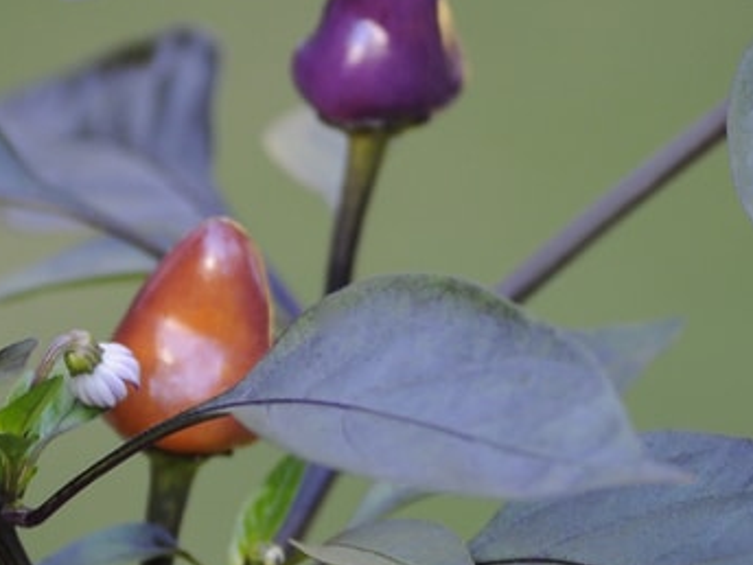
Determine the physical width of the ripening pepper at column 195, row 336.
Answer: 0.013 meters
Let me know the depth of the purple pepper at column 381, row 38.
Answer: 0.303 meters
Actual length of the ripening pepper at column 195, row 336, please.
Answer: 0.022 meters
